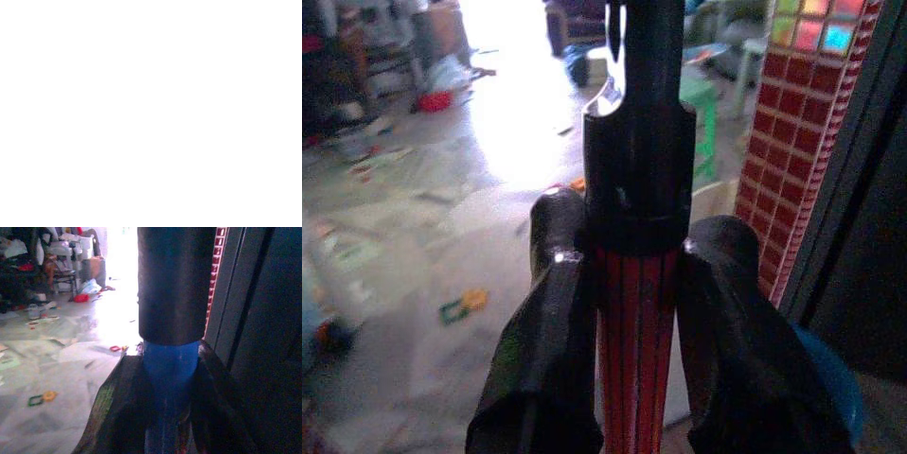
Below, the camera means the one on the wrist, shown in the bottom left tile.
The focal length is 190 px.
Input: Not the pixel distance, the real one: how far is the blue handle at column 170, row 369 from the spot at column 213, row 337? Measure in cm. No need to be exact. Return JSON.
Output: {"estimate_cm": 52}
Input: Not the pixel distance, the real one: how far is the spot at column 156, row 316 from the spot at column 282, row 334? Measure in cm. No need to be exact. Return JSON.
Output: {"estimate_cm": 54}
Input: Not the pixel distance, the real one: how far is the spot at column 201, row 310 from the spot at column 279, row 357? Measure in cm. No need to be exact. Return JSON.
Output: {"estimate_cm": 56}
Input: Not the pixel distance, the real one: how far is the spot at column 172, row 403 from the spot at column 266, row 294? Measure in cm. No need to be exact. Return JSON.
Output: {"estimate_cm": 51}
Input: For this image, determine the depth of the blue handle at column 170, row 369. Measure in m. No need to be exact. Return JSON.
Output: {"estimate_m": 0.07}
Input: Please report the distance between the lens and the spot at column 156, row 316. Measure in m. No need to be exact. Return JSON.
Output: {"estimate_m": 0.06}
